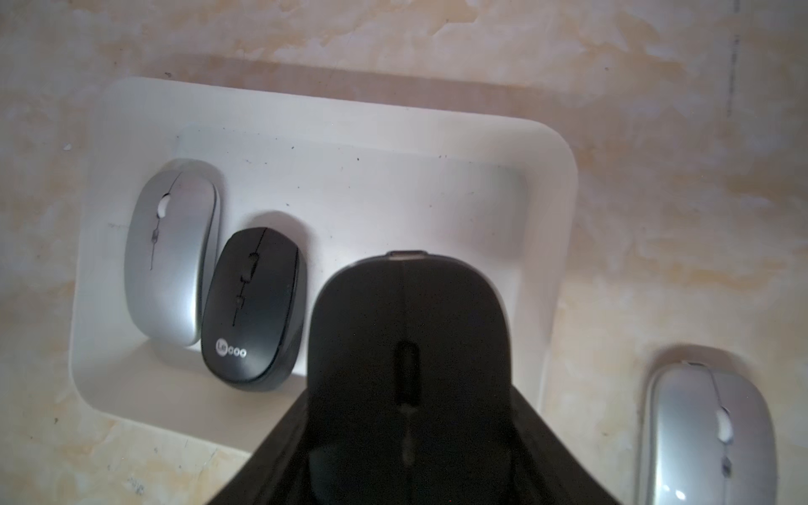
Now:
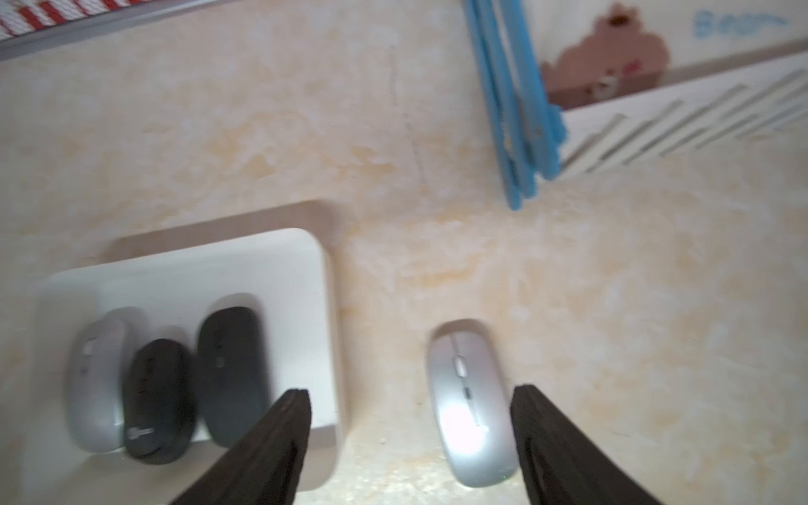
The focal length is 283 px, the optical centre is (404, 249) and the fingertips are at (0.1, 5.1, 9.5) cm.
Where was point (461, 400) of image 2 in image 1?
[710, 470]
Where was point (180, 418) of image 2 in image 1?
[282, 345]
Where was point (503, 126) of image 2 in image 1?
out of view
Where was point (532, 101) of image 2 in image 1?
out of view
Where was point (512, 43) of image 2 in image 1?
out of view
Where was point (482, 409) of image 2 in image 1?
[737, 496]
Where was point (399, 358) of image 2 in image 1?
[595, 367]
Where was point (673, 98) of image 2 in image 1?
out of view
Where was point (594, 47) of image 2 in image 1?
out of view
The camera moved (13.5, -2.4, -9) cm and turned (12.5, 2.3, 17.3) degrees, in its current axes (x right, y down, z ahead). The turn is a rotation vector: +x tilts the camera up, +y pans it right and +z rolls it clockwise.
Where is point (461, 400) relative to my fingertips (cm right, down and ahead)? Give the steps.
Same point in image 1: (710, 470)
Lens distortion: small
With the camera's turn undone = (710, 470) rotated by (-12.5, -2.3, -17.3) degrees = (804, 450)
Parallax in x = 804 - 461 = 343 px
Pixels from centre = 804 - 404 = 400 px
Depth = (focal length · move right - pixels from centre · move ahead) / parallax = (283 · 13.5 - 400 · (-9)) / 343 = (3820.5 - (-3600)) / 343 = 7420.5 / 343 = 21.6 cm
Right of the camera ≈ 4.3 cm
Down from the camera ≈ 10.7 cm
Offset = (right, down, depth) - fingertips = (4.3, 10.7, 21.6) - (0.1, 5.1, 9.5) = (4.2, 5.6, 12.1) cm
Between the fingers? no
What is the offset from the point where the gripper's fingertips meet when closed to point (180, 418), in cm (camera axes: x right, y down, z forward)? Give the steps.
Same point in image 1: (282, 345)
Lens distortion: small
With the camera's turn undone = (282, 345) rotated by (-12.5, -2.3, -17.3) degrees = (302, 463)
Parallax in x = 302 - 180 = 122 px
Pixels from centre = 302 - 404 = -102 px
Depth = (focal length · move right - pixels from centre · move ahead) / parallax = (283 · 13.5 - (-102) · (-9)) / 122 = (3820.5 - 918) / 122 = 2902.5 / 122 = 23.8 cm
Right of the camera ≈ -18.9 cm
Down from the camera ≈ 13.3 cm
Offset = (right, down, depth) - fingertips = (-18.9, 13.3, 23.8) - (0.1, 5.1, 9.5) = (-19.0, 8.2, 14.3) cm
Between the fingers? no
